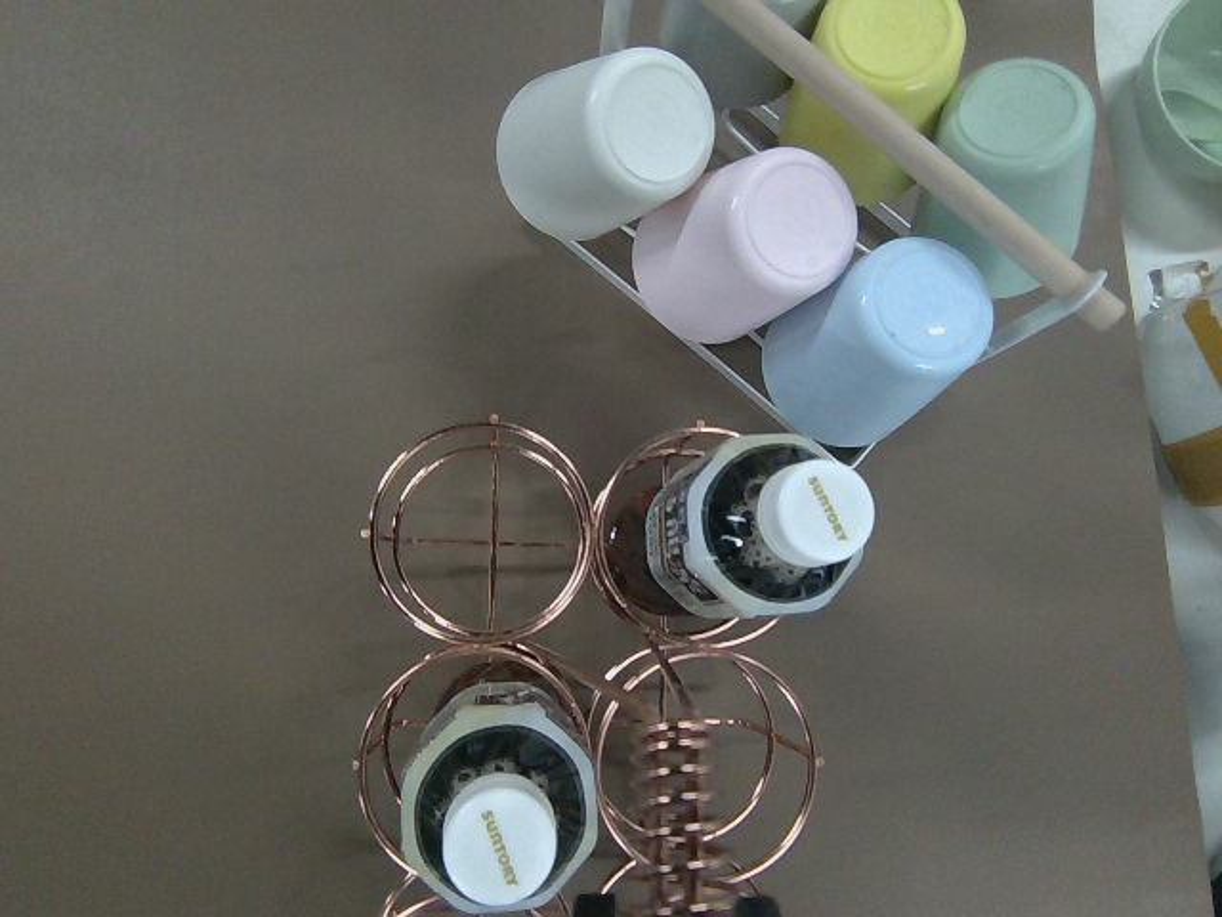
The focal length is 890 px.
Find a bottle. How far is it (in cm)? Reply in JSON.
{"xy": [757, 533], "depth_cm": 32.3}
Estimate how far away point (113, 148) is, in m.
0.50
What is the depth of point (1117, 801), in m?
0.49
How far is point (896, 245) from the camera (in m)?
0.34
